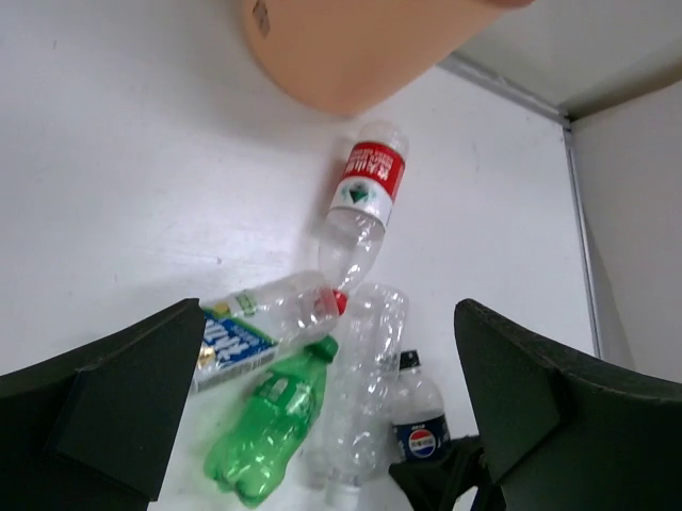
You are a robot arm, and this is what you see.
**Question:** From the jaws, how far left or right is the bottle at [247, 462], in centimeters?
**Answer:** Approximately 6.9 centimeters to the left.

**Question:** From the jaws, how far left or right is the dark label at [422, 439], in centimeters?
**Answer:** Approximately 8.4 centimeters to the right.

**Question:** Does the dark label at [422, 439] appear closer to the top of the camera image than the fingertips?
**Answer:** No.

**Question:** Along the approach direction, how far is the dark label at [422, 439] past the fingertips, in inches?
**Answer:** Still 1.6 inches.

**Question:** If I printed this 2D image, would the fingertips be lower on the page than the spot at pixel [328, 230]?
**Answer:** Yes.

